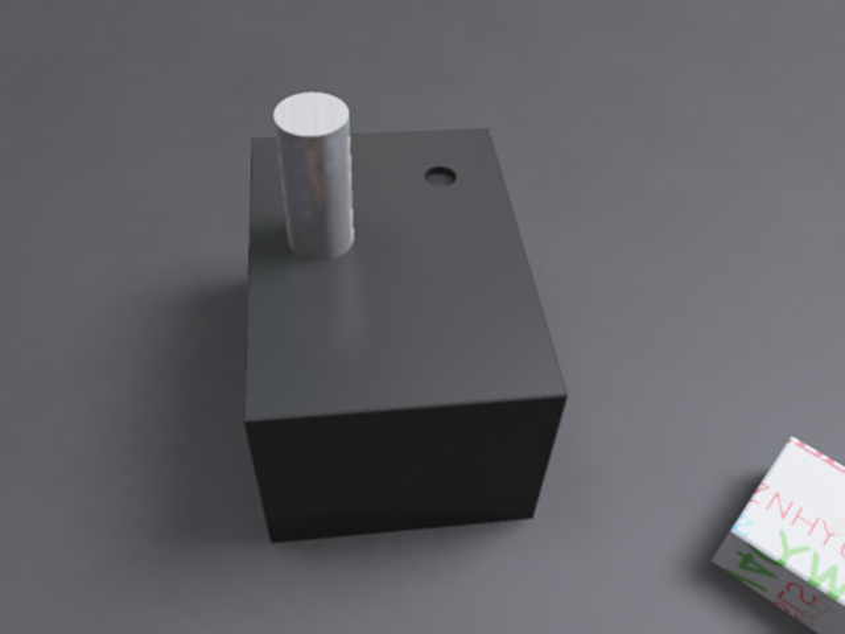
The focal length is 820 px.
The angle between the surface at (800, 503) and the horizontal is 0°.
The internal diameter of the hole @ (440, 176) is 1cm.
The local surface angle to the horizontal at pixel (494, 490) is 90°.
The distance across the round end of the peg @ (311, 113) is 2cm.
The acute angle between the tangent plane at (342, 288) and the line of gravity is 90°.
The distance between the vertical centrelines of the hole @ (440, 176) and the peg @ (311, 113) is 5cm.
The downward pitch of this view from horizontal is 48°.
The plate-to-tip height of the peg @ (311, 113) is 4cm.
